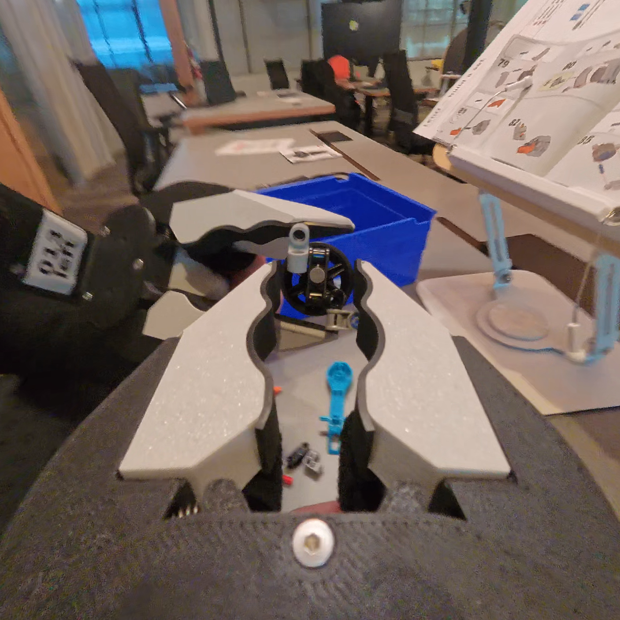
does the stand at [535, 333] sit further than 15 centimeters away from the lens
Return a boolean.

true

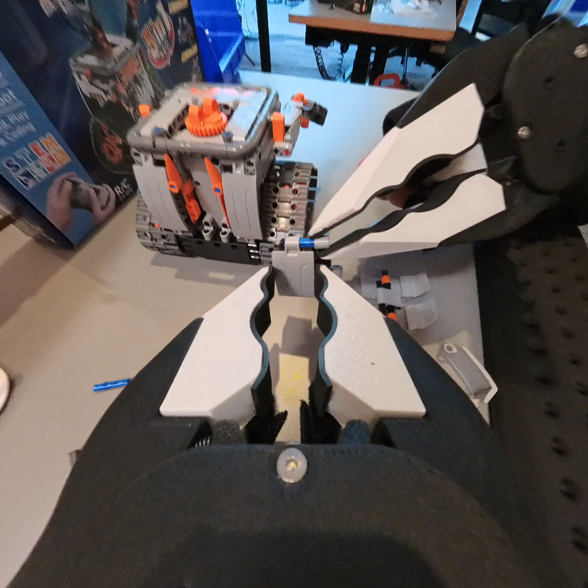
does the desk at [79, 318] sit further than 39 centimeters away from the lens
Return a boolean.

false

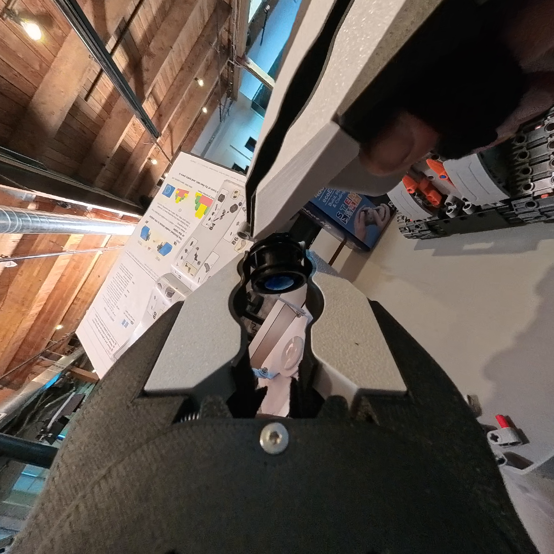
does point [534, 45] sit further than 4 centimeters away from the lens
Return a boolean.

true

